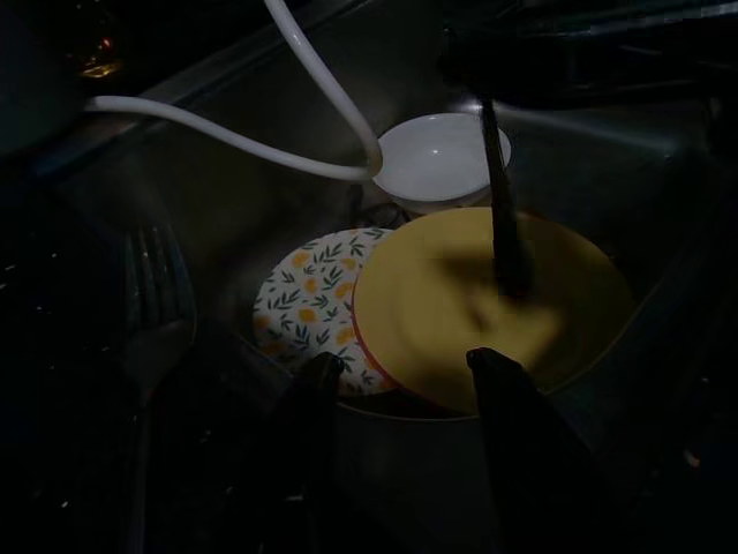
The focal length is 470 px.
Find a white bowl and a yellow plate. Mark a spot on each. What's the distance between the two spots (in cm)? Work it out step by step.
White bowl: at (434, 170), depth ≈ 49.0 cm
Yellow plate: at (429, 305), depth ≈ 37.5 cm
Gap in the image plane ≈ 13.8 cm
Depth gap = 49.0 − 37.5 = 11.5 cm
Total distance = √(gap in the image plane² + depth gap²) = √(13.8² + 11.5²) = 18.0 cm
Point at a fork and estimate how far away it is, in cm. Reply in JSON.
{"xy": [159, 305], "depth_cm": 17.5}
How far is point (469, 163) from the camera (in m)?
0.49
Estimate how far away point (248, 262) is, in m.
0.43
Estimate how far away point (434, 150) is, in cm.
49.9
